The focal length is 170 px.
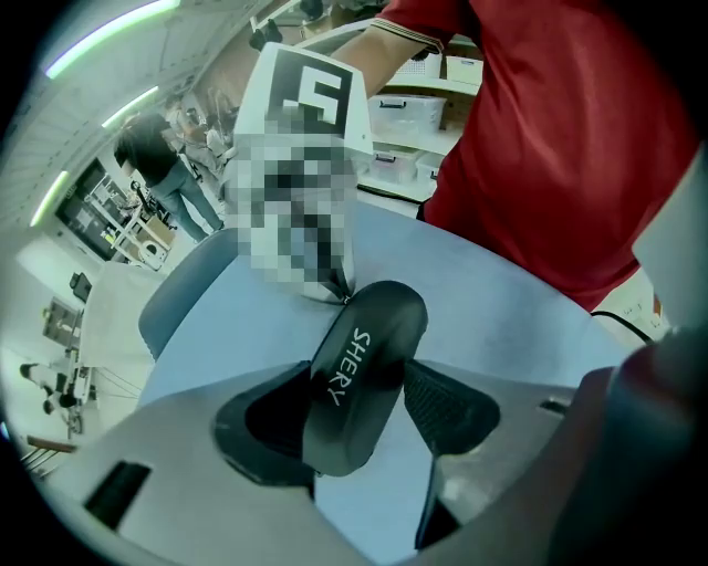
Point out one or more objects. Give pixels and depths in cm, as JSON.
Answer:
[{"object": "case", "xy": [365, 364], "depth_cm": 10.2}]

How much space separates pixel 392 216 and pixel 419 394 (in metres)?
0.25

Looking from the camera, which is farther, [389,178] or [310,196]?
[389,178]

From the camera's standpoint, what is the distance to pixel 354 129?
0.09 metres

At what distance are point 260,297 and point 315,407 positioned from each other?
0.538 ft

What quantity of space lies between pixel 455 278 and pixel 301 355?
0.670ft

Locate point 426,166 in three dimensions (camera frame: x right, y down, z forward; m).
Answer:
(0.540, -0.881, 1.079)

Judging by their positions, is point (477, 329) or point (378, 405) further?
point (477, 329)

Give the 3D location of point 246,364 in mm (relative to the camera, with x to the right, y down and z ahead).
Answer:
(-129, 98, 164)

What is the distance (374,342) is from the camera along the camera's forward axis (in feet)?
0.35

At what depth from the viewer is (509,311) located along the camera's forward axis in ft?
0.53

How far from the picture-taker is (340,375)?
3.92 inches

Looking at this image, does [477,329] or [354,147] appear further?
[477,329]

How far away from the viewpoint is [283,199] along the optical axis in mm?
106

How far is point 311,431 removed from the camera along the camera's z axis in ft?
0.30

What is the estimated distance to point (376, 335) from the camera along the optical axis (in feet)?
0.36

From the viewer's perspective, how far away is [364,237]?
0.798ft

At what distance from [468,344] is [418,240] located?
5.97 inches
